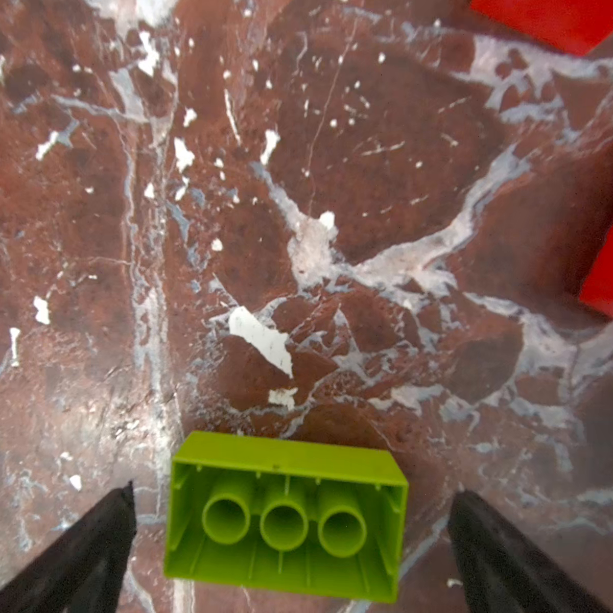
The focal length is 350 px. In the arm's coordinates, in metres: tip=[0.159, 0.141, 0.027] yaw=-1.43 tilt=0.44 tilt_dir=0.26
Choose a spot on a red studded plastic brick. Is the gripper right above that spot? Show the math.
Red studded plastic brick: at (571, 24)
Where the gripper would land: (283, 503)
Offset right in the image ≈ 0.084 m
Offset up in the image ≈ 0.127 m
Image right, in the arm's axes = (cos(yaw), sin(yaw)) = (cos(-1.43), sin(-1.43)) = (0.140, -0.990)
Image up, in the arm's axes = (-sin(yaw), cos(yaw)) = (0.990, 0.140)
Move = offset right × image right + offset up × image up = 0.084 × (0.140, -0.990) + 0.127 × (0.990, 0.140) = (0.137, -0.065) m
Target = tip + move = (0.159, 0.141) + (0.137, -0.065) = (0.296, 0.076) m
Distance to move = √(0.137² + (-0.065)²) = 0.152 m
Lined up (within 0.02 m)? 0.152 ≥ 0.02, so no
